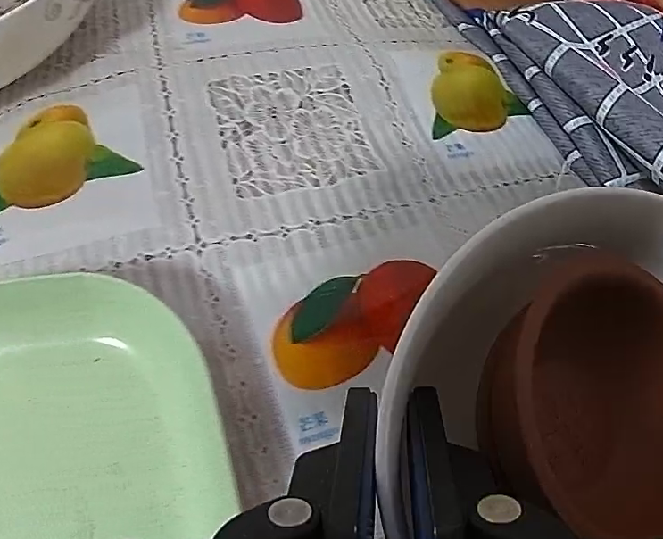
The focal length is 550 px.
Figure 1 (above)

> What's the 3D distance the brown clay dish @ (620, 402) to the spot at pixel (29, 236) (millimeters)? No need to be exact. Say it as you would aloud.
two hundred forty-three millimetres
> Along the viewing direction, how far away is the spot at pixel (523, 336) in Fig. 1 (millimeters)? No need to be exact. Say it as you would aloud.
one hundred millimetres
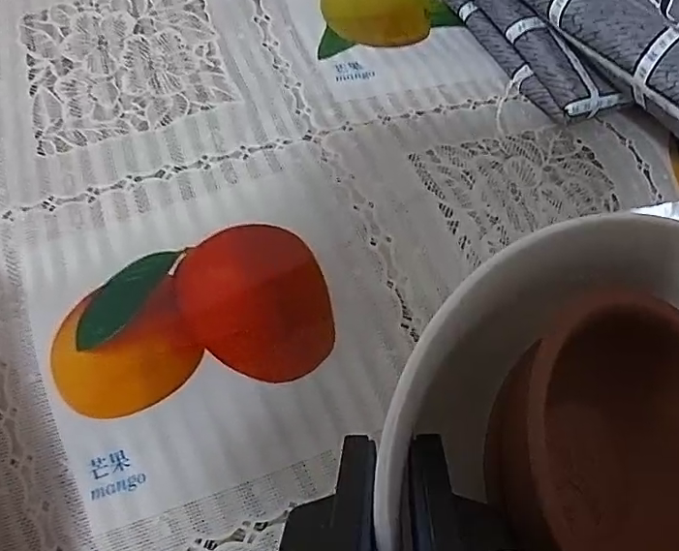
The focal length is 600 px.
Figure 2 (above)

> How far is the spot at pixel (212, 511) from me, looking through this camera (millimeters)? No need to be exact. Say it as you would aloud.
one hundred forty-eight millimetres
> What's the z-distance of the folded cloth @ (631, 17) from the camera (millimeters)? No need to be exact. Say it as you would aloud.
one hundred ninety-three millimetres
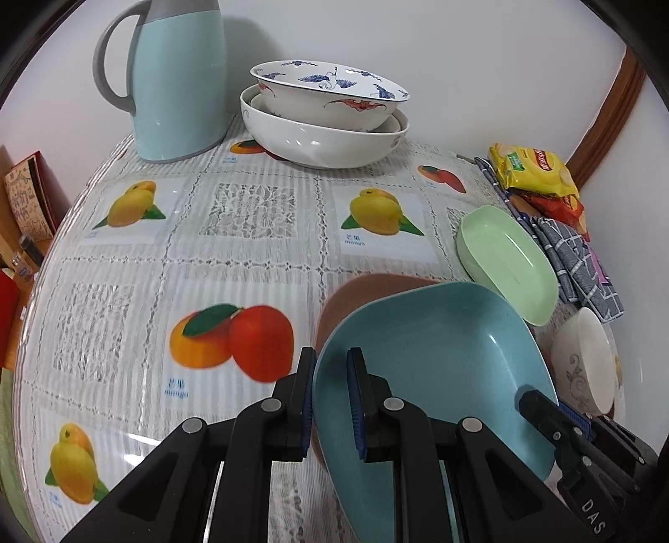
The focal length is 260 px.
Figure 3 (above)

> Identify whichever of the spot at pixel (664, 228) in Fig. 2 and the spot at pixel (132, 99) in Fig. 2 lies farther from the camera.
the spot at pixel (132, 99) in Fig. 2
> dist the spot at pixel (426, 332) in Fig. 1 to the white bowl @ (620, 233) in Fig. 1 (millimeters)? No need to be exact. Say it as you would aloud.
sixty-six millimetres
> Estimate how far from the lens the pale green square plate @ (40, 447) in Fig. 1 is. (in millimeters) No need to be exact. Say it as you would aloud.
one hundred seventy-eight millimetres
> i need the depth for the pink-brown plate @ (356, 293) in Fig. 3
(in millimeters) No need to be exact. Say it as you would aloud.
one hundred fifty-nine millimetres
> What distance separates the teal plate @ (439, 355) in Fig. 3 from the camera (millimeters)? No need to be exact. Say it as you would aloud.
one hundred forty millimetres
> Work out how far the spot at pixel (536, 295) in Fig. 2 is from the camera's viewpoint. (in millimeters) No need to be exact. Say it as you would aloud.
one hundred twenty-two millimetres
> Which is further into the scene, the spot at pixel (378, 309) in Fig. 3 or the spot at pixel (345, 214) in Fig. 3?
the spot at pixel (345, 214) in Fig. 3
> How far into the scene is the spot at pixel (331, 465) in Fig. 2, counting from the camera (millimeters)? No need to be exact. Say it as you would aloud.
one hundred fifty-eight millimetres
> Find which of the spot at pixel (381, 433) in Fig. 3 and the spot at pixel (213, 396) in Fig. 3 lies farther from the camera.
the spot at pixel (213, 396) in Fig. 3
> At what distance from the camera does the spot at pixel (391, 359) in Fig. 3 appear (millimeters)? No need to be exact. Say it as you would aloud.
one hundred thirty-one millimetres
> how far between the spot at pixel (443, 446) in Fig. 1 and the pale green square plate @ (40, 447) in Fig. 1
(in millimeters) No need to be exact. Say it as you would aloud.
one hundred sixty millimetres
